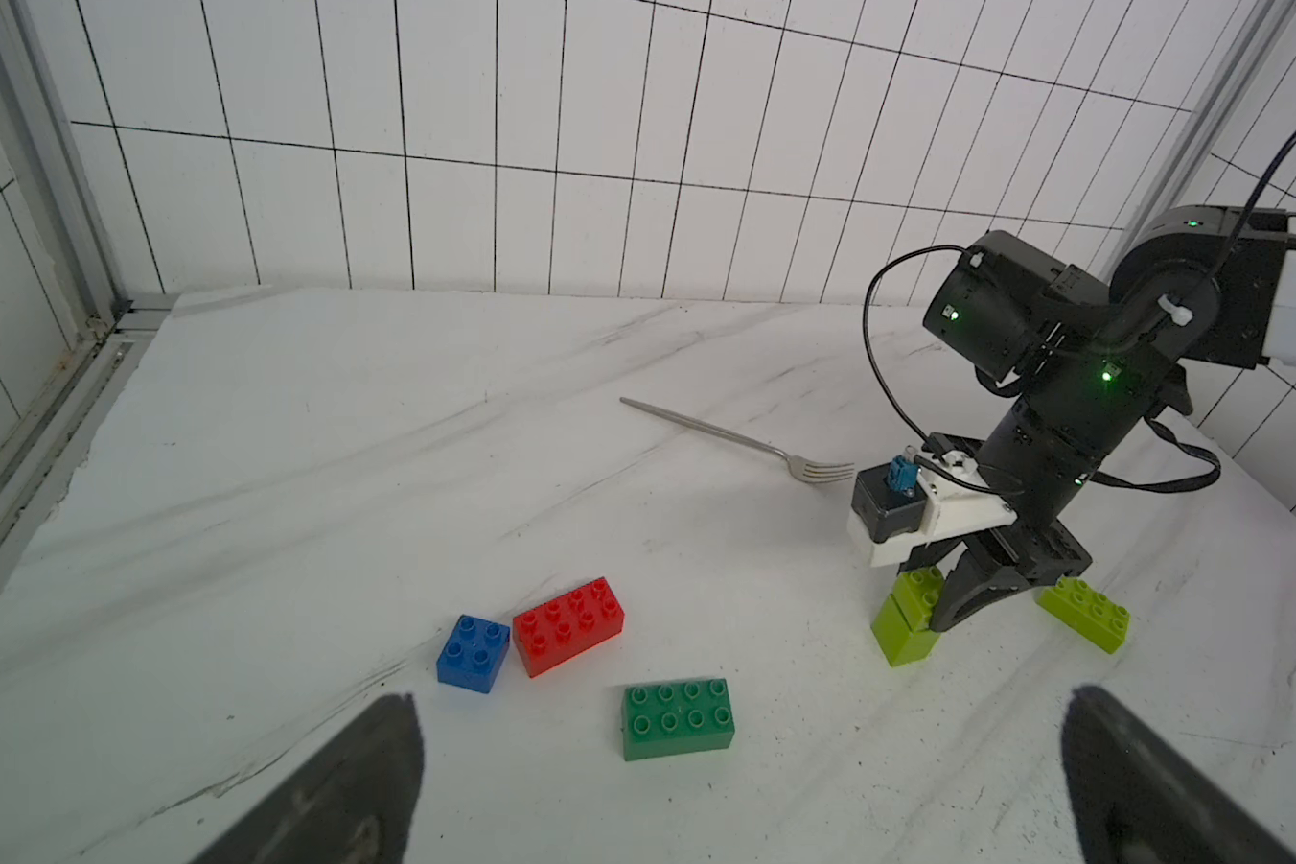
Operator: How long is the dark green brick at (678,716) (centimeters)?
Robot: Around 6.3 cm
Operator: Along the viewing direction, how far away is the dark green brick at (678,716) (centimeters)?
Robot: Around 37.2 cm
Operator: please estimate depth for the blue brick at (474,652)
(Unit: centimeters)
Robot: Around 37.1 cm
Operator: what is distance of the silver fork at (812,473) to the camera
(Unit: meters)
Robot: Around 0.566 m
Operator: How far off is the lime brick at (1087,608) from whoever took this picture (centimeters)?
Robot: Around 51.0 cm
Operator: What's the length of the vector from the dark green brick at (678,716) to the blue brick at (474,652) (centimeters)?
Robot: Around 12.2 cm
